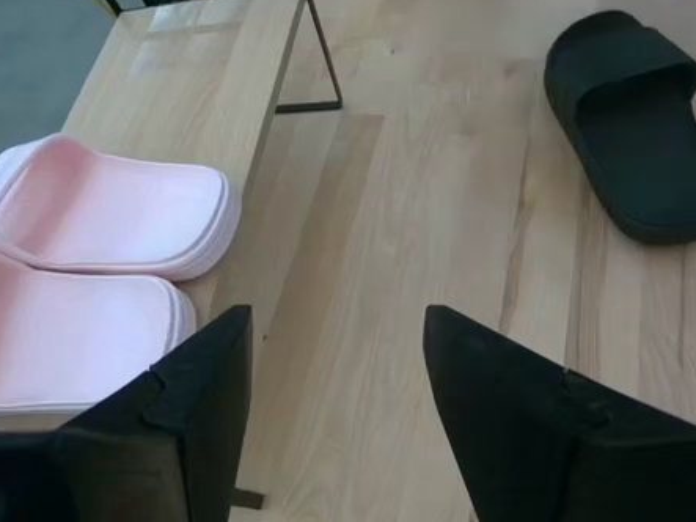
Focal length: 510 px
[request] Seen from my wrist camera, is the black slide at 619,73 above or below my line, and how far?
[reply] 0.046m up
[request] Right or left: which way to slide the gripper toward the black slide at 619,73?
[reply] right
